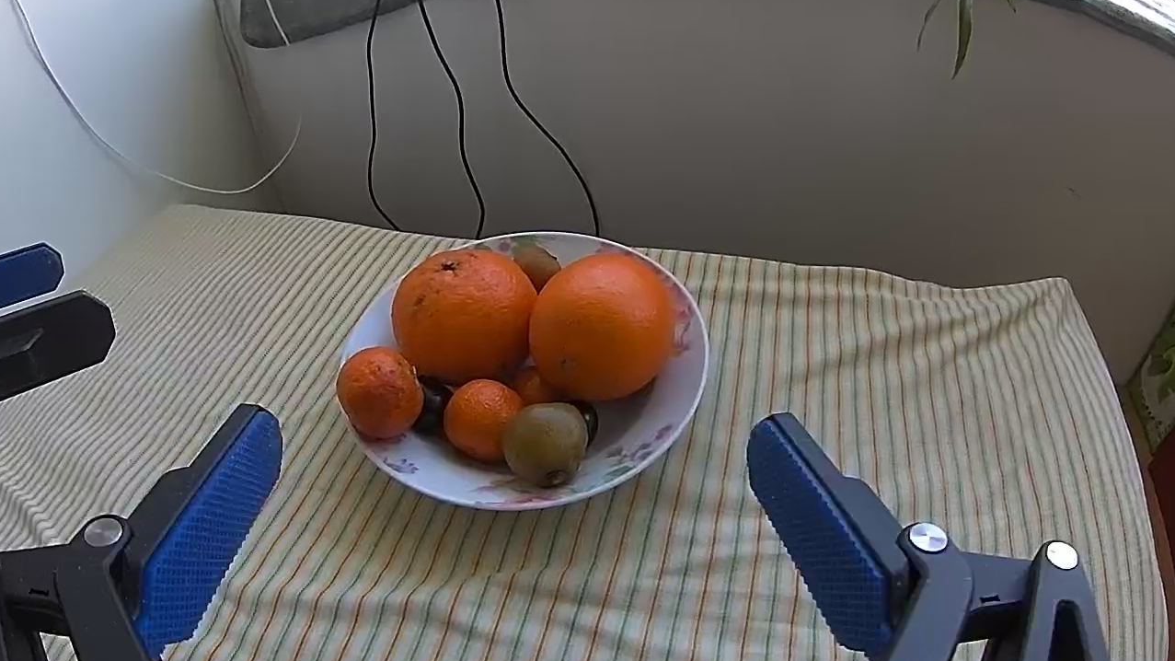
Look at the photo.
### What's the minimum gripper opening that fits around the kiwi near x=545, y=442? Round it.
It measures about 3 centimetres.

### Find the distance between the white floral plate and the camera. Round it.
The camera is 23 centimetres from the white floral plate.

